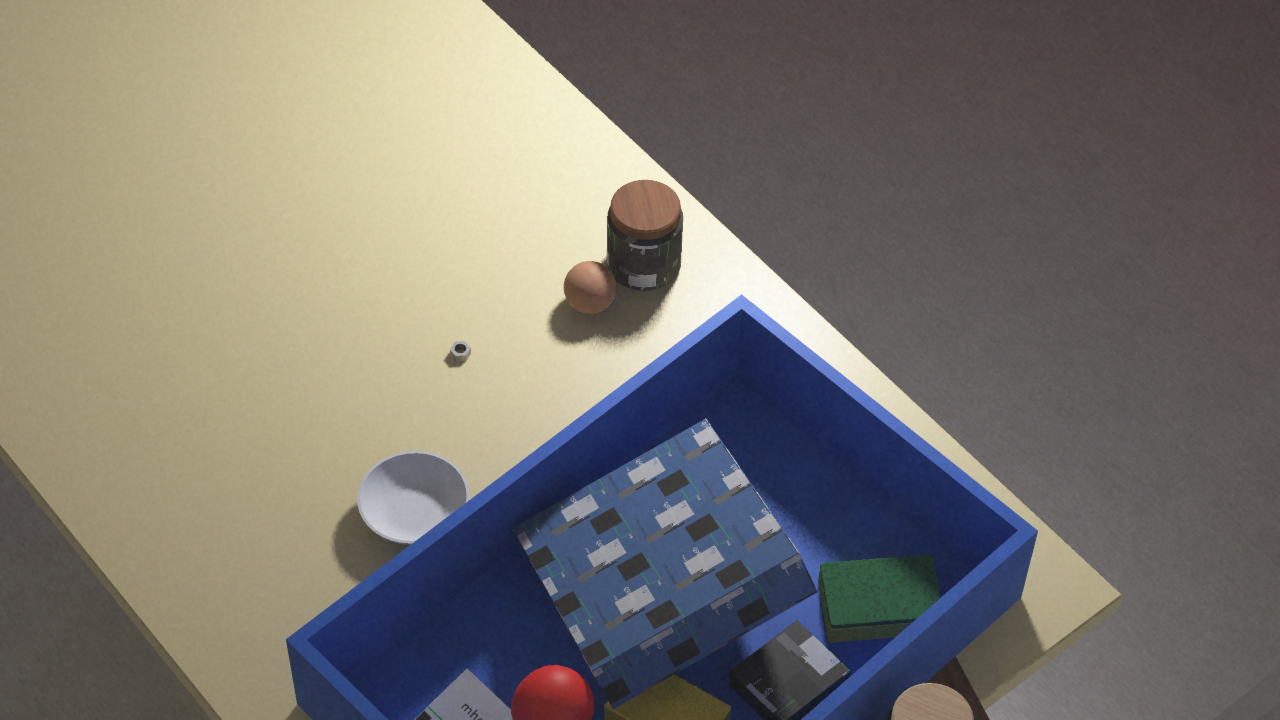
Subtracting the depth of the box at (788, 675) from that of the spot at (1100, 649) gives 3.4 ft.
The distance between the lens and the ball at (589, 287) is 9.0 ft.
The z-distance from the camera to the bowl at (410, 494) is 8.6 ft.
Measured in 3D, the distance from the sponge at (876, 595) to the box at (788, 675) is 0.4 ft.
